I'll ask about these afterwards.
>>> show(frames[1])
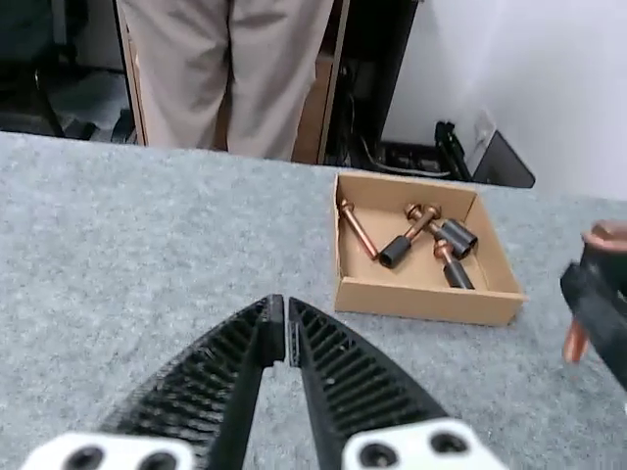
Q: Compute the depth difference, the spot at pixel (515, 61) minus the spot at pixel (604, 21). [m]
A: 0.340 m
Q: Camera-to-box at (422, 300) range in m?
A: 0.348 m
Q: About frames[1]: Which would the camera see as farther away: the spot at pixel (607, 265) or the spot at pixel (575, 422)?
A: the spot at pixel (575, 422)
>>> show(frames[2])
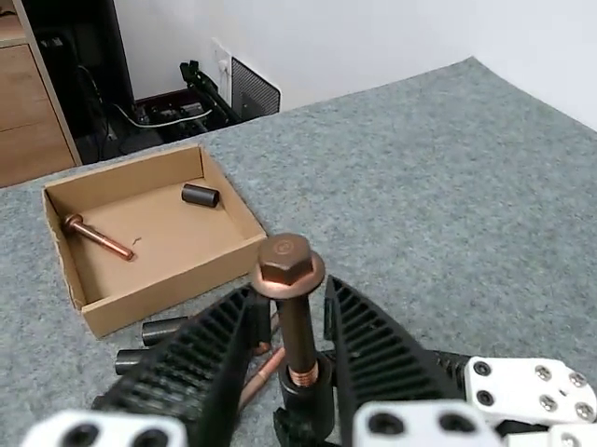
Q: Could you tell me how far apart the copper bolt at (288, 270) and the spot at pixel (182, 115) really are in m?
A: 1.824 m
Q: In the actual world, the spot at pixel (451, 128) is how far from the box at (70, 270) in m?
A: 0.476 m
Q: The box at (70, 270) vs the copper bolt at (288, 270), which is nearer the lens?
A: the copper bolt
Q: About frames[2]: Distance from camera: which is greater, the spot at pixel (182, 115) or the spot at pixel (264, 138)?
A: the spot at pixel (182, 115)
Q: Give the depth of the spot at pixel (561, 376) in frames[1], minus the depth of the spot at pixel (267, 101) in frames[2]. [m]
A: -1.128 m
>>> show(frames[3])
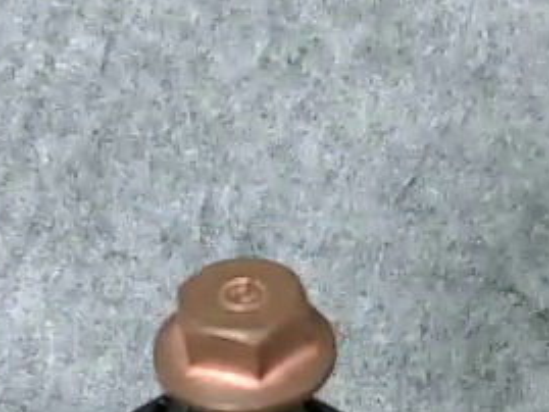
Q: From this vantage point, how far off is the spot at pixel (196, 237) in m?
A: 0.221 m
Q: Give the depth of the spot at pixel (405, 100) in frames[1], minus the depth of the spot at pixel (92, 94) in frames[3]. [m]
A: 1.291 m
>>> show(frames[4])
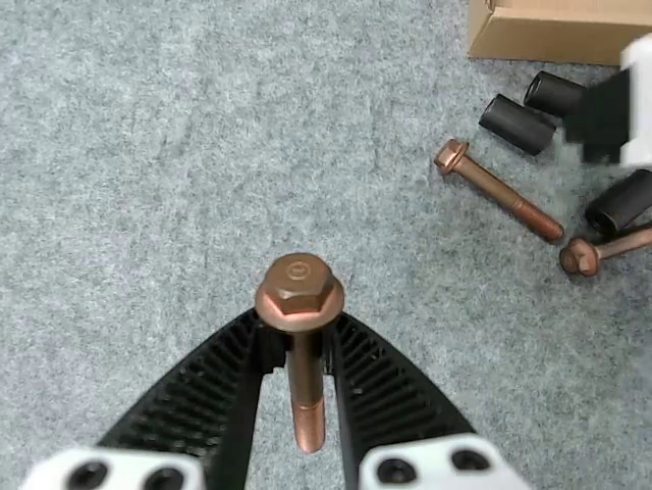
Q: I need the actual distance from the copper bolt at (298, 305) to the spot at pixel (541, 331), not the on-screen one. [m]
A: 0.169 m
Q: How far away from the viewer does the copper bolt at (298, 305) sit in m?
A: 0.114 m
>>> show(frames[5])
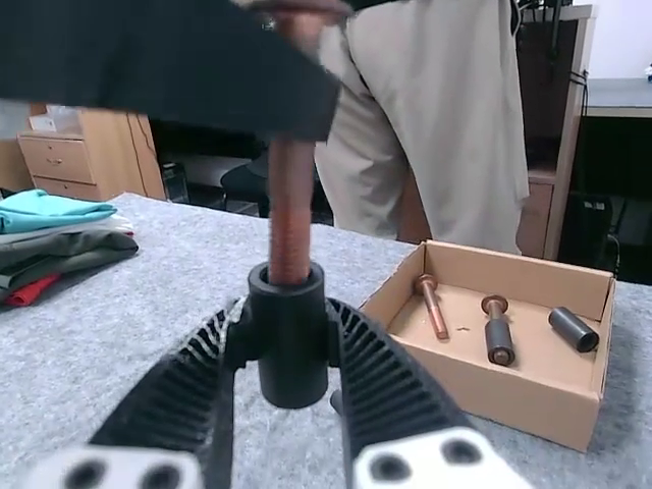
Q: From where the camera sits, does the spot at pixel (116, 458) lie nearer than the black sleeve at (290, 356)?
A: yes
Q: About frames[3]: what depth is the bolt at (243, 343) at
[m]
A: 0.113 m
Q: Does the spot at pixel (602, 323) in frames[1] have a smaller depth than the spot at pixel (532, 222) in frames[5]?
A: yes
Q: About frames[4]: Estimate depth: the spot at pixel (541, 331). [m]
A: 0.232 m
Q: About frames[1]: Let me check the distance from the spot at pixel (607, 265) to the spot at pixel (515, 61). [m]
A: 1.255 m
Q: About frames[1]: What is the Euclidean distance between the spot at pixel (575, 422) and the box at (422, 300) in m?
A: 0.129 m
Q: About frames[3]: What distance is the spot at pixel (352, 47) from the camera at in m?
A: 0.223 m
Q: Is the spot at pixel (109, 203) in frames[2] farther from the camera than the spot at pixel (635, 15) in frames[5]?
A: no
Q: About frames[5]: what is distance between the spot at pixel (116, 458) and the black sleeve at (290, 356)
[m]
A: 0.051 m
